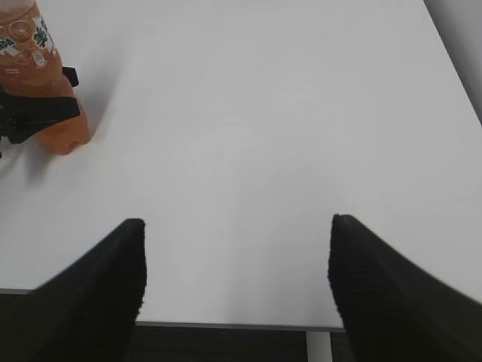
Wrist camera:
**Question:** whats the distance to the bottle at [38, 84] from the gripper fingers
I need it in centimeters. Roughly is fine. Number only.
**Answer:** 32

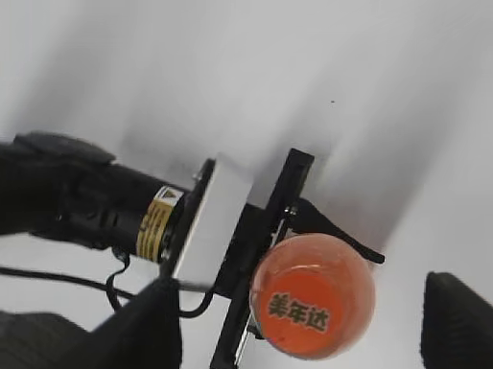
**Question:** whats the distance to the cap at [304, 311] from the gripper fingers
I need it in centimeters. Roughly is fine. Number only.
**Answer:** 4

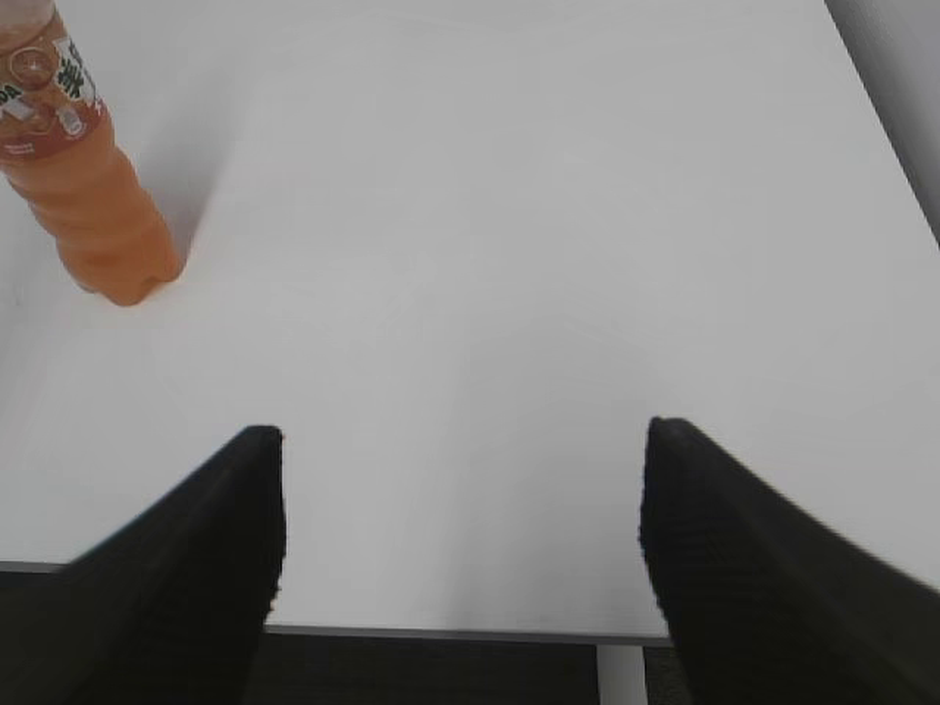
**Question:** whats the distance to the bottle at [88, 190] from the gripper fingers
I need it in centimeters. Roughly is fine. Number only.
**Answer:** 33

